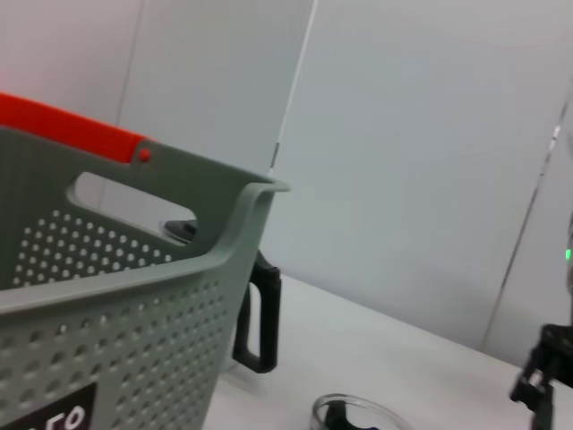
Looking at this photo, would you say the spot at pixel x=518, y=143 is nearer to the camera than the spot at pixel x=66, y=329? no
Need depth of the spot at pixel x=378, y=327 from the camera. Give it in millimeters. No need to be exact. 757 millimetres
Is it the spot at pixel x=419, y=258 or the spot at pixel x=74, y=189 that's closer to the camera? the spot at pixel x=74, y=189
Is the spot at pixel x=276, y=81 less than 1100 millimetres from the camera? yes
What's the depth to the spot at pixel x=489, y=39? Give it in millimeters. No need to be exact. 775 millimetres
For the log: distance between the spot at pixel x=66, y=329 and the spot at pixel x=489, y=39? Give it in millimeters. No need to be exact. 753 millimetres
